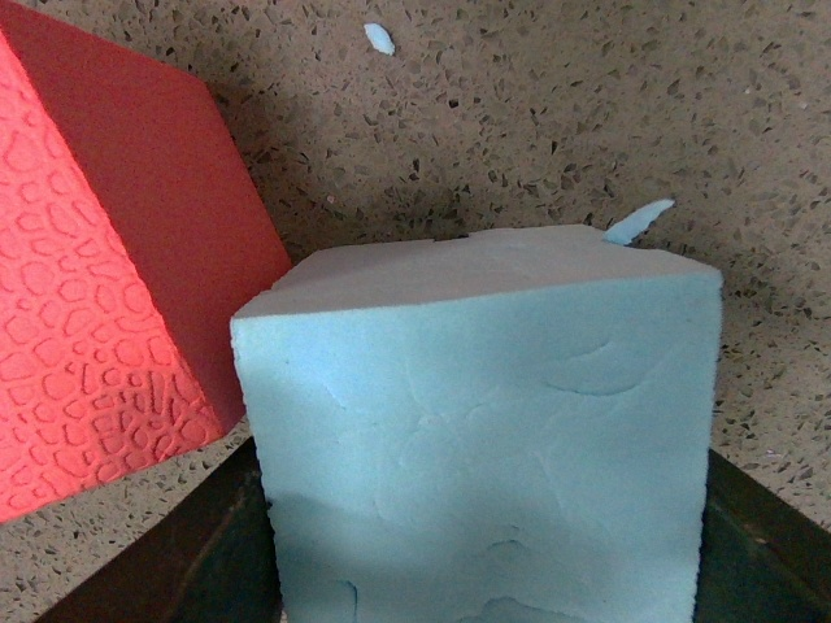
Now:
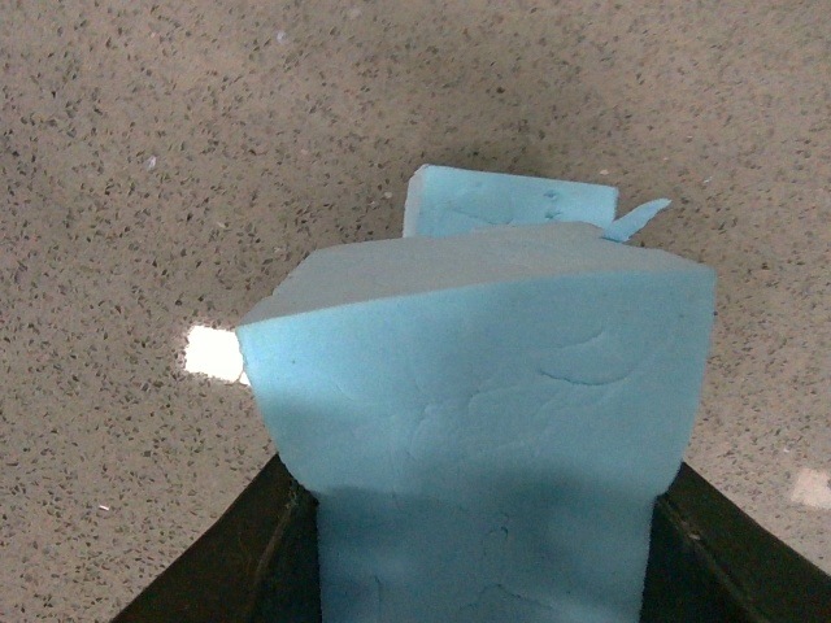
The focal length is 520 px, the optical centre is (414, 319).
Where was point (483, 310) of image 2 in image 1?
moved
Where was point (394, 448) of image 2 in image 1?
moved
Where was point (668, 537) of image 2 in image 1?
on the gripper
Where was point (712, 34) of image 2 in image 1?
out of view
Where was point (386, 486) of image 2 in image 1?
moved
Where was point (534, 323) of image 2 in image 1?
moved
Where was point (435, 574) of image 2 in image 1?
moved
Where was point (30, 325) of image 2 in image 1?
hidden
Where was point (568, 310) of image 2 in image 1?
moved
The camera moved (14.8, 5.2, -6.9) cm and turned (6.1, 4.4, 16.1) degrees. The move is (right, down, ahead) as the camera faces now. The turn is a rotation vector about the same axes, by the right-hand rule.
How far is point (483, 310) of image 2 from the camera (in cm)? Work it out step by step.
Same point in image 1: it moved, so can't triangulate
Depth ≈ 6.4 cm
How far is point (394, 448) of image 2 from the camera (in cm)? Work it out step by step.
Same point in image 1: it moved, so can't triangulate
Depth ≈ 6.9 cm
